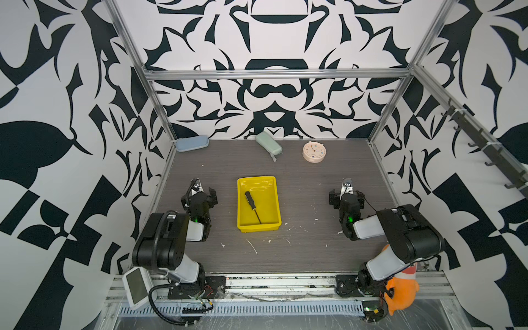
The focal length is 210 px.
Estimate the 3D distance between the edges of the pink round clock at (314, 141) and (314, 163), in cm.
13.4
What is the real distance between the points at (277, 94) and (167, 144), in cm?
70.3
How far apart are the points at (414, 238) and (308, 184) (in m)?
0.59
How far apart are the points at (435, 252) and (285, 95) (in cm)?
85.1
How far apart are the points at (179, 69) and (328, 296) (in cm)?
110.8
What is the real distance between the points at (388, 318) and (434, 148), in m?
0.64
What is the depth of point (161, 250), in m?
0.45
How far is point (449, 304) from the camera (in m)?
0.72
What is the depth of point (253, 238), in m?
0.87
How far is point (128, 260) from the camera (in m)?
0.86
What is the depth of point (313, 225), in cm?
90.9
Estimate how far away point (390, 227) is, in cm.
50.3
